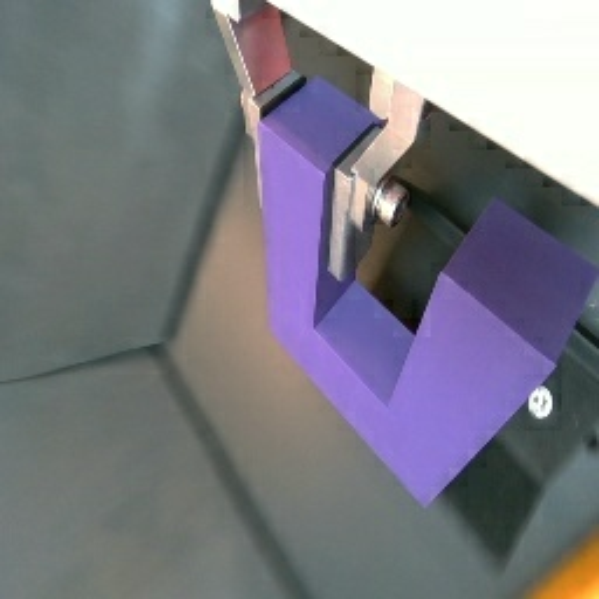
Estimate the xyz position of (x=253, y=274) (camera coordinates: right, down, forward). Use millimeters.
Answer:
(-31, -15, 295)

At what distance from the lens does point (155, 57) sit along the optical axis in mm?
269

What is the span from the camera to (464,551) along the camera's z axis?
211 mm

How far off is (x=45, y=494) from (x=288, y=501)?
218mm

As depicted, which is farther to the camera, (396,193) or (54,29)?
(54,29)

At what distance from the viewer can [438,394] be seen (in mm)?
116

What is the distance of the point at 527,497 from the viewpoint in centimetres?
18.0

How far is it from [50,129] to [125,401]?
0.618ft

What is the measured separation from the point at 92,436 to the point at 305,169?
1.054 ft

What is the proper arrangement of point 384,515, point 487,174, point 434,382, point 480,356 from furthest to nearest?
point 384,515, point 487,174, point 434,382, point 480,356

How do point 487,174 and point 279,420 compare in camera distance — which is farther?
point 279,420

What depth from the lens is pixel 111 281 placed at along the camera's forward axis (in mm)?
332

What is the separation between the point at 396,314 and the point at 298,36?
0.539 ft

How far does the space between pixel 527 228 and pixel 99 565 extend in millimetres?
344

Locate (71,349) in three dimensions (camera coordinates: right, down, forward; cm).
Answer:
(-21.7, 3.7, 35.6)

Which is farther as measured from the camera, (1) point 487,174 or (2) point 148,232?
(2) point 148,232

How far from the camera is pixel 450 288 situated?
93mm

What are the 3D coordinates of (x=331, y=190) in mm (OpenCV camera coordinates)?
(12, -25, 114)

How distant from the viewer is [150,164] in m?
0.296

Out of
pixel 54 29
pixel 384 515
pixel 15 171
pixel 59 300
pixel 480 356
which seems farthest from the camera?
pixel 59 300

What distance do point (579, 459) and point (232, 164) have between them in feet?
0.882

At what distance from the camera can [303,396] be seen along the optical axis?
0.893 ft

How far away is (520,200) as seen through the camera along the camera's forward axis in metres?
0.188
